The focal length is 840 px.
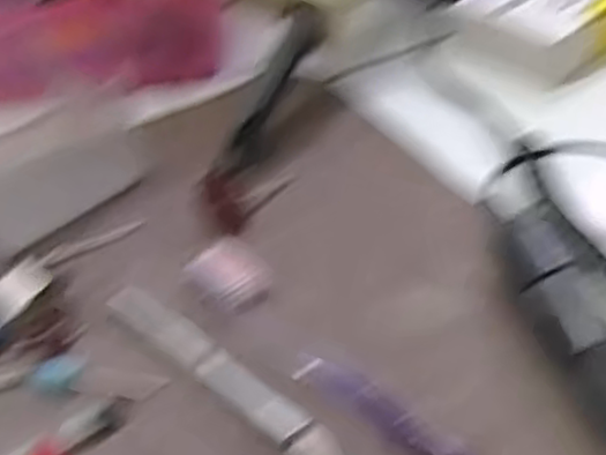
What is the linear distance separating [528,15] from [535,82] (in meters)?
0.039

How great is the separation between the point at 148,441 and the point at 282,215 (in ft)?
0.434

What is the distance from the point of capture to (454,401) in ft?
1.051

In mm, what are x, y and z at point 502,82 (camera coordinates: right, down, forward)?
(116, -84, 480)

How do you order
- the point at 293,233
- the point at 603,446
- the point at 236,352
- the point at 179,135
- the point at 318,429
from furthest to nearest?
the point at 179,135
the point at 293,233
the point at 236,352
the point at 318,429
the point at 603,446

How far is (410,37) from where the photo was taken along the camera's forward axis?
51.1cm

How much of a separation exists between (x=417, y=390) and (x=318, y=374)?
0.040 meters

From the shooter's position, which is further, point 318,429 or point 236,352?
point 236,352

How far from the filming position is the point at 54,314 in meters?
0.380

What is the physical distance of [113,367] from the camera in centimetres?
35.2

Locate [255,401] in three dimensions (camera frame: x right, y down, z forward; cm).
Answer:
(-1.7, 6.7, 33.1)

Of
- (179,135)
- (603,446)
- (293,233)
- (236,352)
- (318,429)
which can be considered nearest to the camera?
(603,446)

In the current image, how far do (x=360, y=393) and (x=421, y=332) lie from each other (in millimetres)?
43

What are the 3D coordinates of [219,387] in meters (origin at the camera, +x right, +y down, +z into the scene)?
(-0.032, 0.063, 0.338)

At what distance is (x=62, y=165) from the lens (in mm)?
452

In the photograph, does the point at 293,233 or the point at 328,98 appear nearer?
the point at 293,233

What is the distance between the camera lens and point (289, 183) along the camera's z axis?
1.426 ft

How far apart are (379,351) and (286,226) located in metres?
0.092

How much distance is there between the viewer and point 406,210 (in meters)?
0.414

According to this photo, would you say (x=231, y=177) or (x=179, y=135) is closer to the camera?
(x=231, y=177)

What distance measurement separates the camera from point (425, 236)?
399 mm

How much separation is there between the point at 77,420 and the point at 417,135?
0.226 metres

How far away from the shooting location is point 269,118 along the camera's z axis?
47.0 centimetres
